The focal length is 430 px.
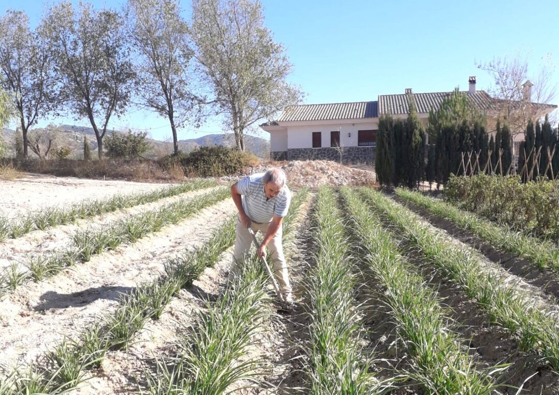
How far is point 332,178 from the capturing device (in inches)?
818

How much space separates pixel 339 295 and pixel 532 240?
422 cm

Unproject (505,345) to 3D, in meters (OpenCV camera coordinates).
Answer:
(1.80, 1.18, 3.43)

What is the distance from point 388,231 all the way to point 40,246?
524 centimetres

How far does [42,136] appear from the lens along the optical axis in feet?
141

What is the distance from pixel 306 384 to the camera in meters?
2.92

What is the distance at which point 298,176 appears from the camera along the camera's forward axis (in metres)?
20.7

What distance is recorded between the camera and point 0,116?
14.1 m

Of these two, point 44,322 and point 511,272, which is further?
point 511,272

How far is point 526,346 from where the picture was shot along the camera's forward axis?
317cm

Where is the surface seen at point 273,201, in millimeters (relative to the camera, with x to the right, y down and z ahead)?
(-65, 42, 4324)

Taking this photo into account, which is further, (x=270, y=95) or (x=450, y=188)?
(x=270, y=95)

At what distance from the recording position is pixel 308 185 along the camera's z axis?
1977 centimetres

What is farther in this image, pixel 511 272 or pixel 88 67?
pixel 88 67

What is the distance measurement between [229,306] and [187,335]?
543mm

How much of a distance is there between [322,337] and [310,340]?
0.54 m

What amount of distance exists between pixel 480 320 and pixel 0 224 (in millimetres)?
5731

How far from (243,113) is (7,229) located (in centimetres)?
1750

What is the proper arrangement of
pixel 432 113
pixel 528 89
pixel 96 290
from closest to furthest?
1. pixel 96 290
2. pixel 432 113
3. pixel 528 89

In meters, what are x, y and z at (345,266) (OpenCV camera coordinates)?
(0.75, 0.78, 4.88)

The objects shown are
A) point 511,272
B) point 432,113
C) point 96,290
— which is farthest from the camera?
point 432,113

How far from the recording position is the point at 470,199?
1075 cm

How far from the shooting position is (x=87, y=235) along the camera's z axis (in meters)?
5.52
